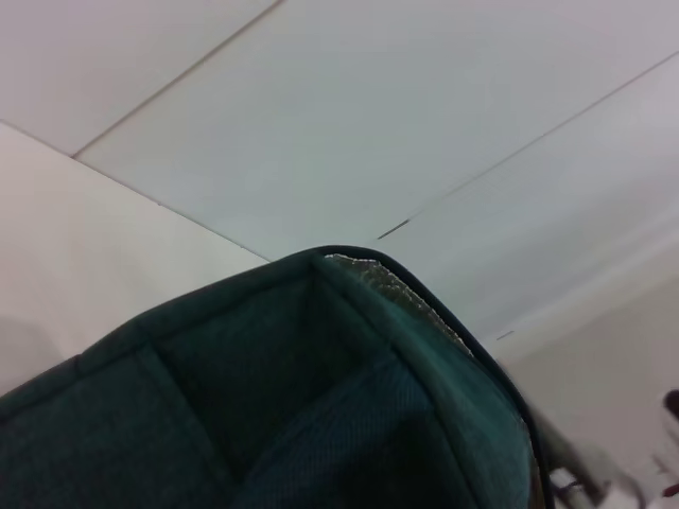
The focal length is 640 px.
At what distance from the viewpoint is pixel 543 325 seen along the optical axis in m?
1.433

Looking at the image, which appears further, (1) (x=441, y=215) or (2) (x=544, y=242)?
(2) (x=544, y=242)

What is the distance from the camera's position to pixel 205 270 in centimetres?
56.2

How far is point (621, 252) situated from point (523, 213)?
1.396 feet

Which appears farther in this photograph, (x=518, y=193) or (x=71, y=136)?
(x=518, y=193)

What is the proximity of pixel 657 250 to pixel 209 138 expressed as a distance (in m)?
1.058

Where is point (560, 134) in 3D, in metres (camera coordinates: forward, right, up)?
(0.715, 0.250, 0.136)

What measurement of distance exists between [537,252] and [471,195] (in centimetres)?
30.8

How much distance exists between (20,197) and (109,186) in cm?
10.6

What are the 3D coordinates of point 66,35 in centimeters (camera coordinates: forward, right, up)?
(38.3, -15.6, 13.0)

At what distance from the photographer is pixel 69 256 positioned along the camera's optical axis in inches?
15.84

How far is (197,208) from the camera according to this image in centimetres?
57.4

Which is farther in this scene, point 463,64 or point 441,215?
point 441,215

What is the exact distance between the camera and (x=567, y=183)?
32.89 inches

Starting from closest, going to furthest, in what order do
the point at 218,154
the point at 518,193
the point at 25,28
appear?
the point at 25,28 → the point at 218,154 → the point at 518,193

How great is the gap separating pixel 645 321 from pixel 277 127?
1315 millimetres

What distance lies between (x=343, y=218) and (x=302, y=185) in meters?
0.097

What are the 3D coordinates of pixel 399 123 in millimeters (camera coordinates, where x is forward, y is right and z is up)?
(583, 60, 121)

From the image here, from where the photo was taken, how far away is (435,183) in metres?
0.702

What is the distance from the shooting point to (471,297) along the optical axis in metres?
1.080

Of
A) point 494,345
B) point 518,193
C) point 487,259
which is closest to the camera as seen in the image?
point 518,193

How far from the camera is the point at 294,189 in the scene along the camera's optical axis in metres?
0.608

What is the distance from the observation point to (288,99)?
1.640 feet
